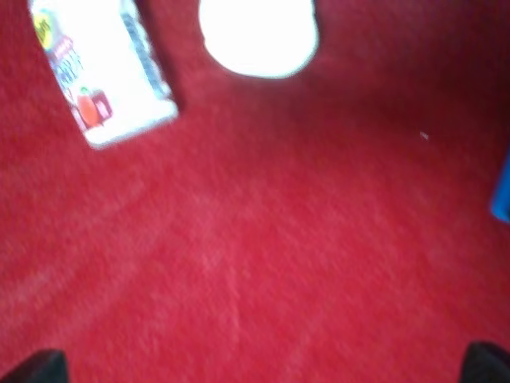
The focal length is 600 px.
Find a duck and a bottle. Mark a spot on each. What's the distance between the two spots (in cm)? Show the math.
Duck: at (258, 36), depth ≈ 23.8 cm
Bottle: at (106, 69), depth ≈ 23.2 cm
Difference across the image ≈ 6.1 cm
Depth difference = 23.8 - 23.2 = 0.6 cm
Total distance = √(difference across the image² + depth difference²) = √(6.1² + 0.6²) = 6.1 cm
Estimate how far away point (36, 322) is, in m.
0.285
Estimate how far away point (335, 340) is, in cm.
29.9
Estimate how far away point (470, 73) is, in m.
0.278
